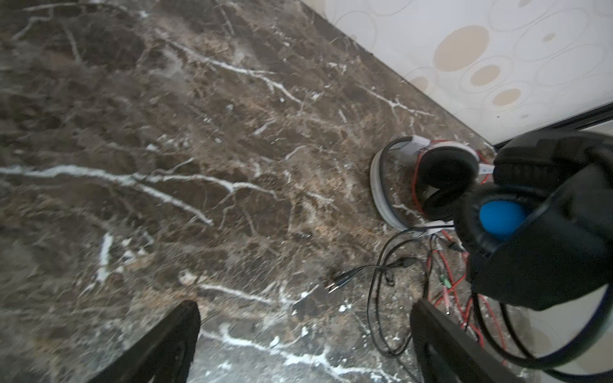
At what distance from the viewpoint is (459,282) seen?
44.1 cm

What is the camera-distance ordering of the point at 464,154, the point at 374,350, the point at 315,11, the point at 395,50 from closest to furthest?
the point at 374,350, the point at 464,154, the point at 315,11, the point at 395,50

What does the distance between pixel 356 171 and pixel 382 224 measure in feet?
0.317

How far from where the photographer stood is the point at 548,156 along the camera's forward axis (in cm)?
18.4

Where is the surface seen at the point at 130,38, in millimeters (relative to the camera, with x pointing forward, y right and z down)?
(247, -200, -164)

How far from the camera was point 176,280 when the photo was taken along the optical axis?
21.5 cm

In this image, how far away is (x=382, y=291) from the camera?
338 millimetres

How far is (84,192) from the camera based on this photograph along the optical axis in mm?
197

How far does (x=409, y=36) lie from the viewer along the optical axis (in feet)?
1.577

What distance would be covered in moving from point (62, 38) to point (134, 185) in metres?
0.157

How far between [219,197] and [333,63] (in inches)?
12.68

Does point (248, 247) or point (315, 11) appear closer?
point (248, 247)

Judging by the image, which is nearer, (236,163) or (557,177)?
(557,177)

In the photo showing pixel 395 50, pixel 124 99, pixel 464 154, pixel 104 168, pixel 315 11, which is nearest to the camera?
pixel 104 168

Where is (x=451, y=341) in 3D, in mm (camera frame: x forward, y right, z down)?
(69, 47, 45)

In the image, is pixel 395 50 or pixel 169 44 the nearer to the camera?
pixel 169 44

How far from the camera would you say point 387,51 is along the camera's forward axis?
1.683 ft

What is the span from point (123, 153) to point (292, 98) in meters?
0.230

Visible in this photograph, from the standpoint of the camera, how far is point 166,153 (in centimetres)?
23.7

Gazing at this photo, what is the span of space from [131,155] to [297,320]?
0.831 feet

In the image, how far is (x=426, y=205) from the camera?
428mm

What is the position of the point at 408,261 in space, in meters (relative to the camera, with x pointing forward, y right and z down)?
(0.369, 0.180, 0.114)

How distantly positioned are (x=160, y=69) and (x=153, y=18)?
68mm
